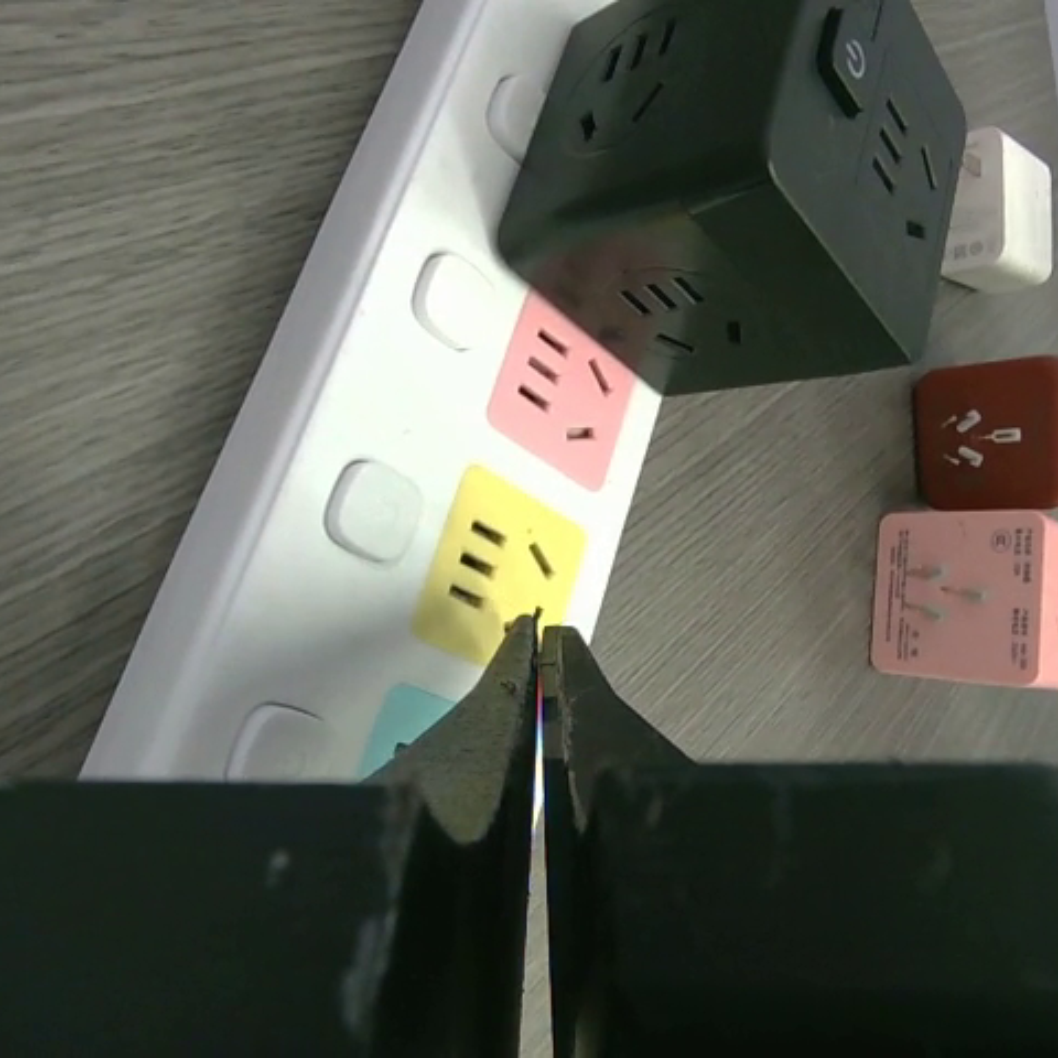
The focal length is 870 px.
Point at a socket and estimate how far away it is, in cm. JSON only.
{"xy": [505, 563], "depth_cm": 16.4}
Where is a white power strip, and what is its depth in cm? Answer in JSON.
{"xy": [314, 633], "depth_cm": 12.9}
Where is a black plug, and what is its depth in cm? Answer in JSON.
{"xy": [730, 203], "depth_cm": 12.9}
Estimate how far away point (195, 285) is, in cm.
15.4
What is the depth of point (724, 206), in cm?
13.0
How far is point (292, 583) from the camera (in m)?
0.128
